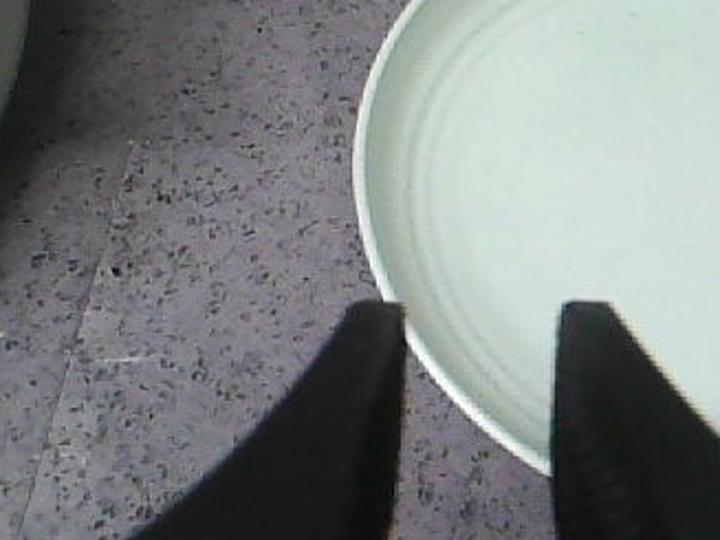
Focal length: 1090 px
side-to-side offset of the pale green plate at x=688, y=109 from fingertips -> 2.4 inches right
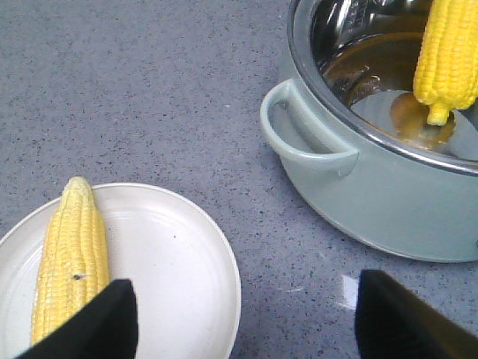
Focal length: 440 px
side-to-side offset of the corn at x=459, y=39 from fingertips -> 5.9 inches right
